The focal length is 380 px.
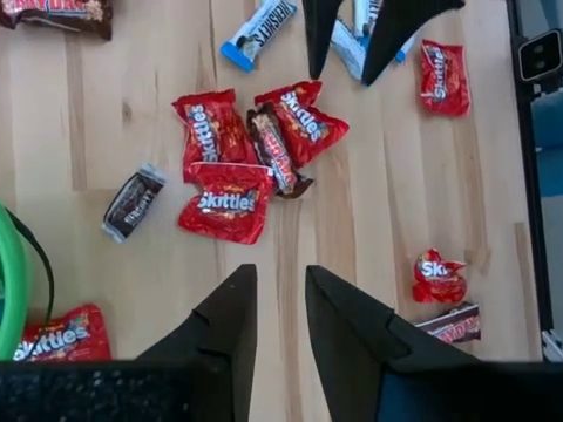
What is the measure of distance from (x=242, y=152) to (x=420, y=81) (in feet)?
0.735

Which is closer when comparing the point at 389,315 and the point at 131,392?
the point at 131,392

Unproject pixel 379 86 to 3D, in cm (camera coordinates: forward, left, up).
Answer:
(41.5, -10.3, 13.3)

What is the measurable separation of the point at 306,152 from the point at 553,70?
0.295 meters

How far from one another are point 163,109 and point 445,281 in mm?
321

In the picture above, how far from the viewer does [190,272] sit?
0.337 meters

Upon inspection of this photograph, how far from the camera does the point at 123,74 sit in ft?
1.077

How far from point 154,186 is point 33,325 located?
0.487 ft

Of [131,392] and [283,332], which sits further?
[283,332]

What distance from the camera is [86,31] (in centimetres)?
31.8

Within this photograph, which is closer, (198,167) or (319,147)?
(198,167)

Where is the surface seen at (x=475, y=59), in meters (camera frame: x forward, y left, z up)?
(0.461, -0.224, 0.177)

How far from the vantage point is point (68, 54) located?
0.314 meters

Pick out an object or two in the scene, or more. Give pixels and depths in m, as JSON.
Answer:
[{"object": "red packet", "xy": [56, 340], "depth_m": 0.287}]

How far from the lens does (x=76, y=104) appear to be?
1.028 feet

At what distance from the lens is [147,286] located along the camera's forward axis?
0.323m

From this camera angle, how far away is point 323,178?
1.268ft

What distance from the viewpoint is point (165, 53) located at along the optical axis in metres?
0.342
